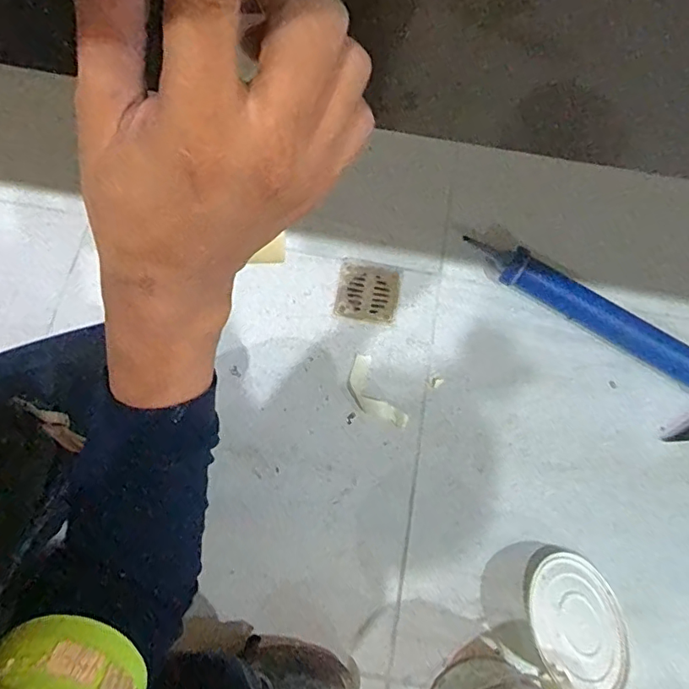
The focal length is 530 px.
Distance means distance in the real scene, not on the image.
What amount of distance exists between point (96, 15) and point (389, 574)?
0.727 metres

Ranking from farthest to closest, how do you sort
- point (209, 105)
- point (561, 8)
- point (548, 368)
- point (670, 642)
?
point (548, 368) > point (670, 642) > point (561, 8) > point (209, 105)

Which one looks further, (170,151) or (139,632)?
(139,632)

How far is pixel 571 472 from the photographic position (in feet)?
2.624

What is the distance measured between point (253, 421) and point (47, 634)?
0.525 metres

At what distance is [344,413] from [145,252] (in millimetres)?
631

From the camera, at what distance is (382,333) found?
85.9 cm

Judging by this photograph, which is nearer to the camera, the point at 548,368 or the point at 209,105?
the point at 209,105

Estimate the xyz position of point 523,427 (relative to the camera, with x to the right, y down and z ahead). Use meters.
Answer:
(0.277, 0.128, 0.823)

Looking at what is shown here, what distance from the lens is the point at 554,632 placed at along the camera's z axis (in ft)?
2.110

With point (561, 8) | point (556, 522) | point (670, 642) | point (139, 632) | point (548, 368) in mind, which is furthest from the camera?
point (548, 368)

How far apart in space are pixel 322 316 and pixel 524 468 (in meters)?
0.391

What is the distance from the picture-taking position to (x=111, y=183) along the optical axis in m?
0.186

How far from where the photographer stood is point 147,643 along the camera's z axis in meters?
0.325

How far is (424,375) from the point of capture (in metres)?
0.839

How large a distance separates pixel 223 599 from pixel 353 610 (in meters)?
0.176

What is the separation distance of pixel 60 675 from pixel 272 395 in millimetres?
560

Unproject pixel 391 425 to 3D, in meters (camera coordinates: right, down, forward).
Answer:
(0.071, 0.122, 0.809)

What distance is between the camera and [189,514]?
1.183ft

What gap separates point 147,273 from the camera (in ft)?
0.701

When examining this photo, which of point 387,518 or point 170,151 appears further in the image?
point 387,518

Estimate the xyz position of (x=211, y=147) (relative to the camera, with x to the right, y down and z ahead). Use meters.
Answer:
(-0.042, -0.063, 0.169)

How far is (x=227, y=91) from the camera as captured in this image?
0.539ft
